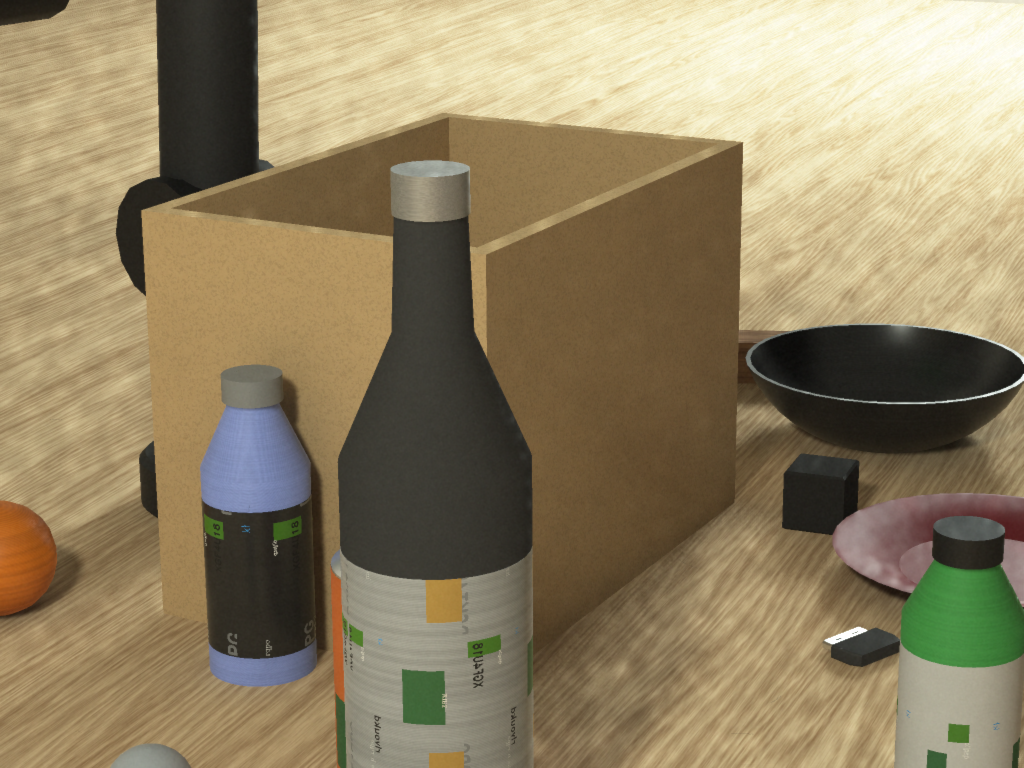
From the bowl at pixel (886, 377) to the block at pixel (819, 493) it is 26cm.
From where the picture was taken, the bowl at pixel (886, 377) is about 157cm away.
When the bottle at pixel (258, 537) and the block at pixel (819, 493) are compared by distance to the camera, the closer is the bottle.
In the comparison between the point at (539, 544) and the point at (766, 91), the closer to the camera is the point at (539, 544).
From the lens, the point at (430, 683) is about 89cm away.
